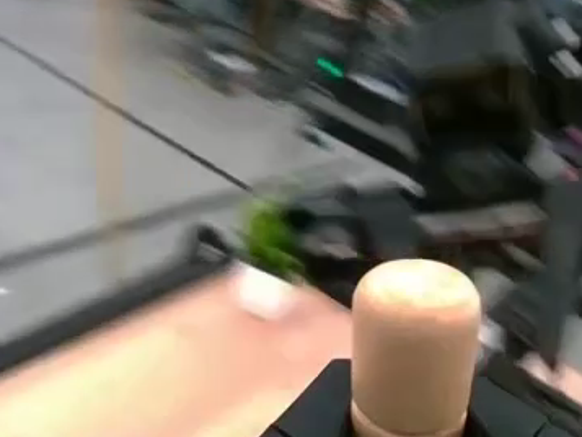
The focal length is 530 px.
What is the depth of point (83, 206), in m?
2.294
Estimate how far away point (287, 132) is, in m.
4.142
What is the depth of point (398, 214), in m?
0.231
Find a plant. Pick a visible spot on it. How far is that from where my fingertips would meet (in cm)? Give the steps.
Where the fingertips would meet: pixel (384, 376), depth ≈ 11.0 cm
Plant: pixel (271, 251), depth ≈ 58.5 cm
Forward = object depth - fingertip depth = 58.5 - 11.0 = 47.5 cm
Right of the fingertips ≈ -8.0 cm
Down from the fingertips ≈ -5.4 cm
Distance = √(forward² + right² + down²) = √(47.5² + (-8.0)² + (-5.4)²) = 48.5 cm
